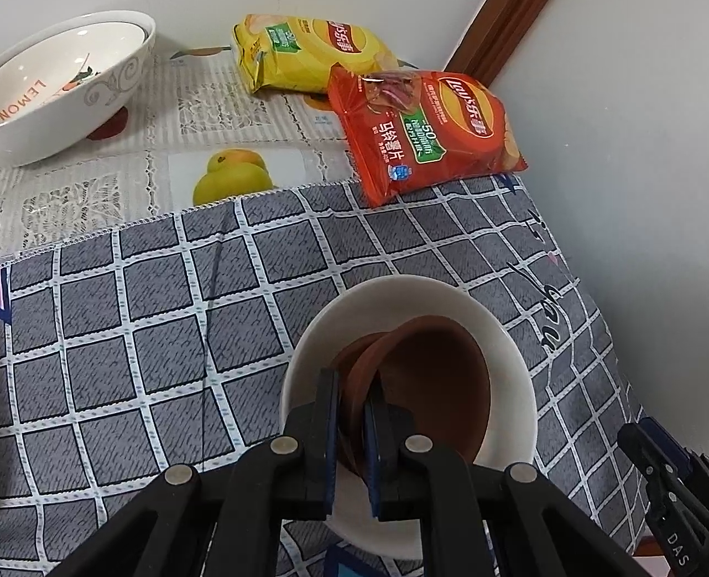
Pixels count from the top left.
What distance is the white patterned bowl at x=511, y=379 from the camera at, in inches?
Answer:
About 6.1 in from the camera.
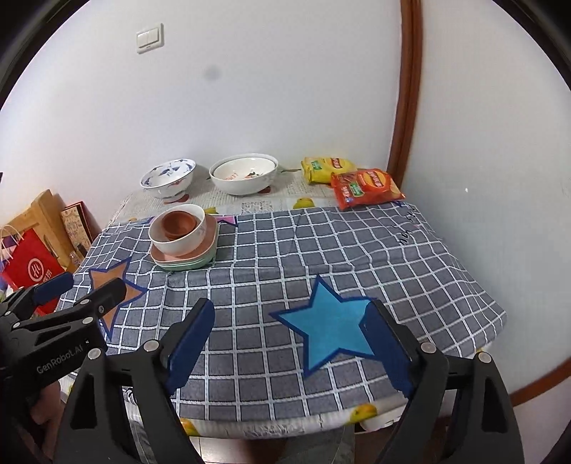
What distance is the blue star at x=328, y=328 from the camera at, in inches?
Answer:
About 12.2 in from the camera.
